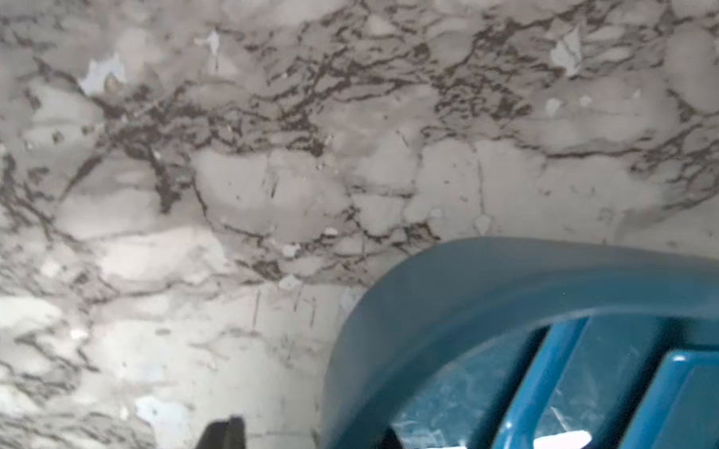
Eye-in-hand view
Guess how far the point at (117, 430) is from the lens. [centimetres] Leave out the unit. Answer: 15.0
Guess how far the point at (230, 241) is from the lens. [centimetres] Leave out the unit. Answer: 14.2
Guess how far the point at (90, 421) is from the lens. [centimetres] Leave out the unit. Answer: 14.8
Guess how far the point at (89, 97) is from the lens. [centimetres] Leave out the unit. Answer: 12.8
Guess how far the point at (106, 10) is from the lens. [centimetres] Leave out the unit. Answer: 12.4
